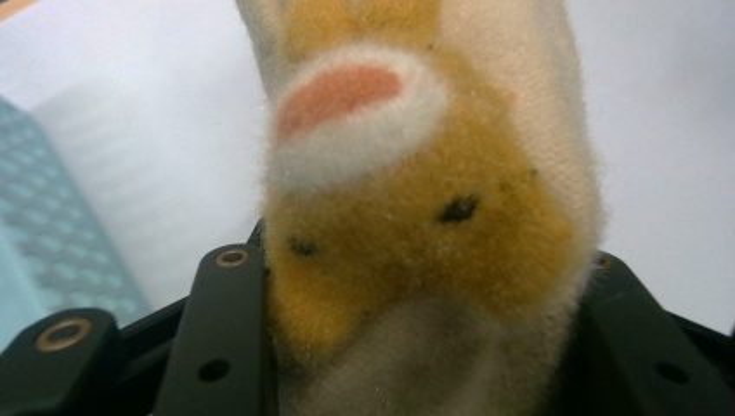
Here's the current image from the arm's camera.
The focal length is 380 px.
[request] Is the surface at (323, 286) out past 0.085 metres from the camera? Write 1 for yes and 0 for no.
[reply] 0
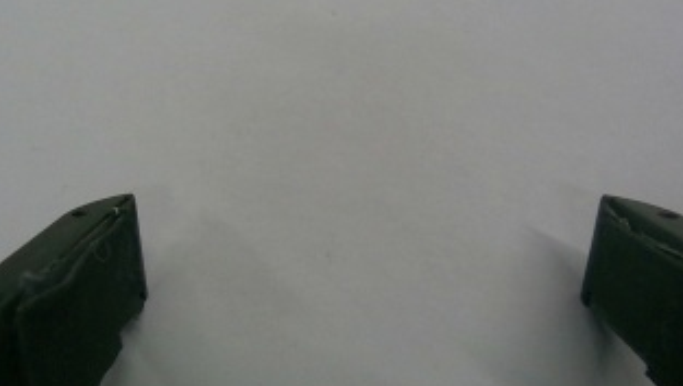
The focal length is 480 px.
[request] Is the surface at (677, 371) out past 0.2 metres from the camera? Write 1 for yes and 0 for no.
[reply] 0
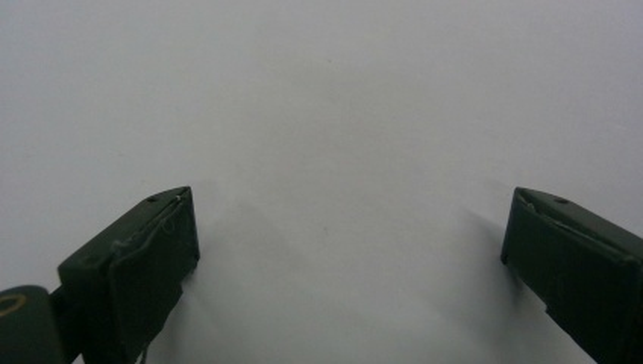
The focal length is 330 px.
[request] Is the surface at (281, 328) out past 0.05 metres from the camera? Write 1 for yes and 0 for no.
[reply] 1
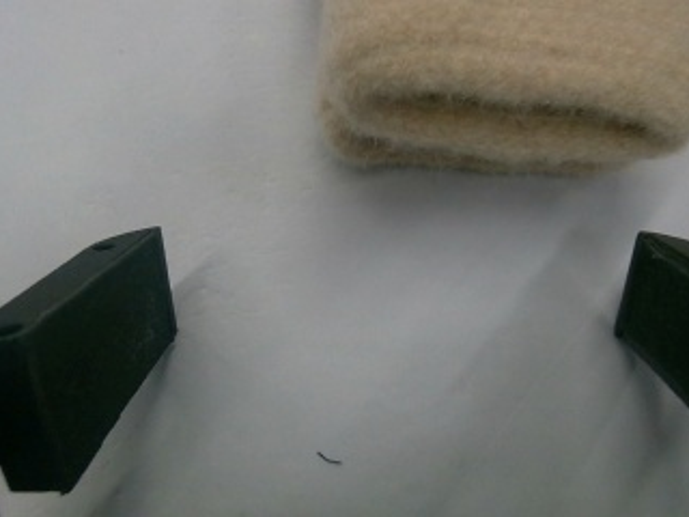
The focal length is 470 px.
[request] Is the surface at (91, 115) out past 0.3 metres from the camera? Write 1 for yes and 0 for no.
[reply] 0
